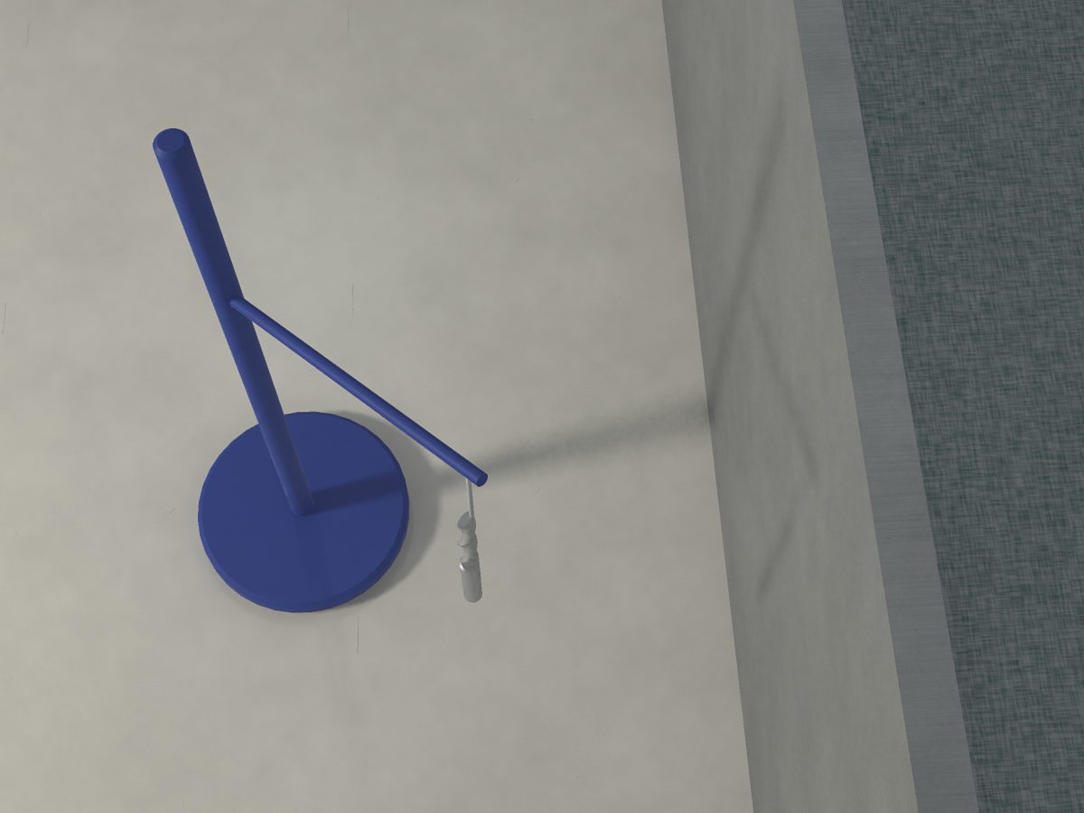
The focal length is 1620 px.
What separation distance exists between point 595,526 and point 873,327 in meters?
0.387

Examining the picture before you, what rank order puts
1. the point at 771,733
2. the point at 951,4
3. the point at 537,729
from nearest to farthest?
1. the point at 771,733
2. the point at 537,729
3. the point at 951,4

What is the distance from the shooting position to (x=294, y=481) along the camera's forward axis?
0.904m

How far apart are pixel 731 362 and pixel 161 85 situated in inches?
18.00

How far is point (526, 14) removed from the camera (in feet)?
3.682

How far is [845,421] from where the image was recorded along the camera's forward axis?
24.06 inches

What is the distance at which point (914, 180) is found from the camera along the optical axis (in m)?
1.849

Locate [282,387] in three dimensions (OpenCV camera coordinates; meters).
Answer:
(-0.161, -0.011, 1.004)

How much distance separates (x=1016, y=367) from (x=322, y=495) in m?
1.025

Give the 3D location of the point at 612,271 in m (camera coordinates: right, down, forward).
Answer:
(0.045, -0.087, 1.040)

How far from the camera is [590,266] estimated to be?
3.415ft

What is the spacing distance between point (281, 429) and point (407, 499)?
0.140 m

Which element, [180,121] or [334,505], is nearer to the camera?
[334,505]

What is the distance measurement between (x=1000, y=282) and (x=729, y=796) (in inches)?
40.98

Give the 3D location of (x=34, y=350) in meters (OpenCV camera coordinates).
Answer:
(-0.317, -0.035, 1.014)

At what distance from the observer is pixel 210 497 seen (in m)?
0.960

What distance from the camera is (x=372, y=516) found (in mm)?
955

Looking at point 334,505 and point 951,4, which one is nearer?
point 334,505

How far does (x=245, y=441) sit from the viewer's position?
3.197 ft

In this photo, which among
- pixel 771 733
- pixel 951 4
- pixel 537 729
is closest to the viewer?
pixel 771 733

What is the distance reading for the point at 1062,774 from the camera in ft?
5.161
